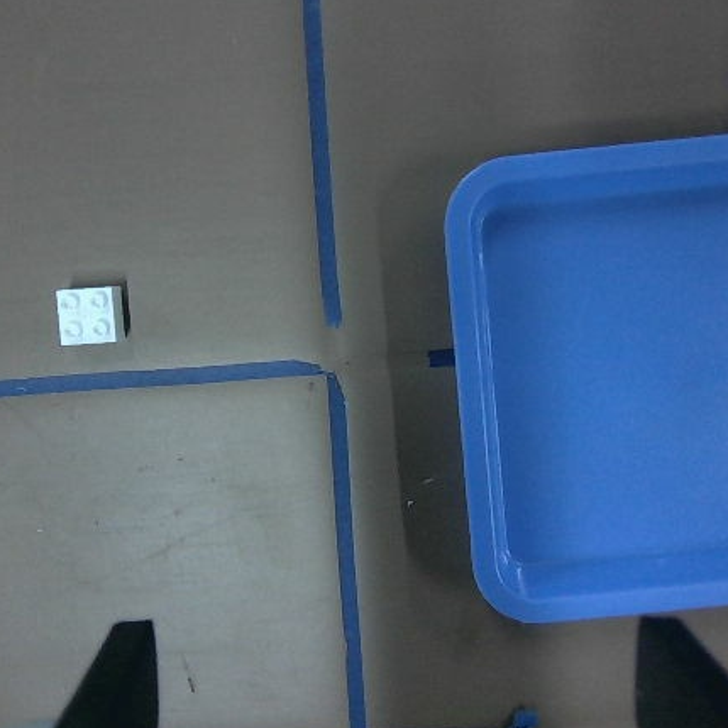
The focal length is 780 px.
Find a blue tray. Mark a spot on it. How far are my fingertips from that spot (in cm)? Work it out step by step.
Where the fingertips would meet: at (400, 626), depth ≈ 16.0 cm
Blue tray: at (664, 300), depth ≈ 46.8 cm
Ahead = object depth - fingertip depth = 46.8 - 16.0 = 30.8 cm
Right of the fingertips ≈ 18.1 cm
Down from the fingertips ≈ -8.4 cm
Straight-line distance = sqrt(ahead^2 + right^2 + down^2) = sqrt(30.8^2 + 18.1^2 + (-8.4)^2) = 36.7 cm
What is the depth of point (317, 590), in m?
0.488
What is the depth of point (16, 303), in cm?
47.4
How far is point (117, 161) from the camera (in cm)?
46.6
